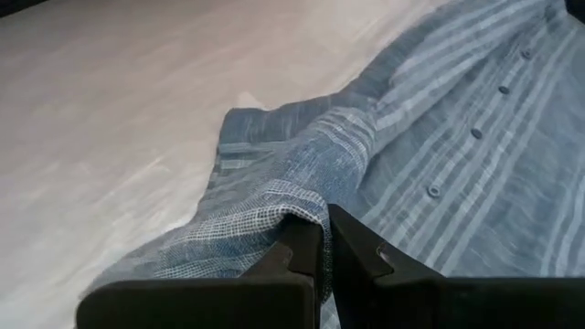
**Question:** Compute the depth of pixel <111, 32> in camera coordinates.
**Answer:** 0.300 m.

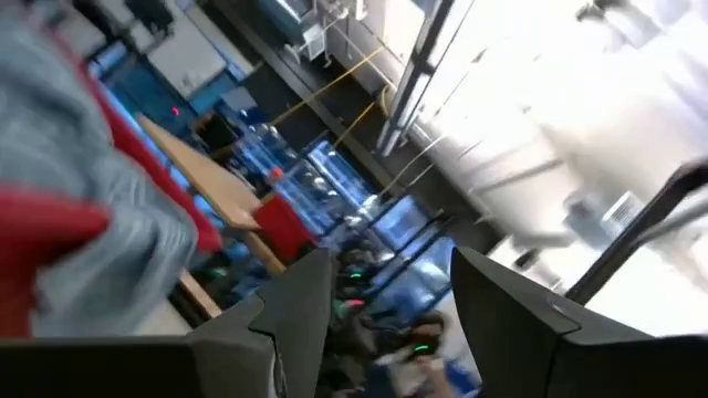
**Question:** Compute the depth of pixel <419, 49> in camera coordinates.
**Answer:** 2.691 m.

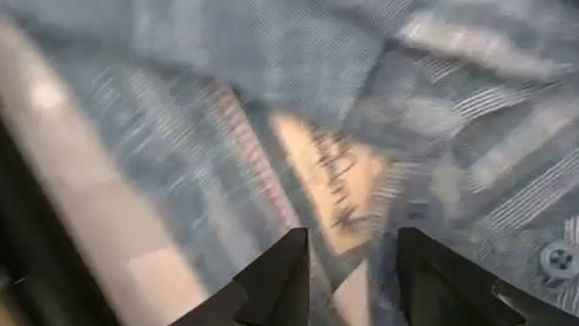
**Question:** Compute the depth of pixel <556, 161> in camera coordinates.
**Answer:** 0.094 m.

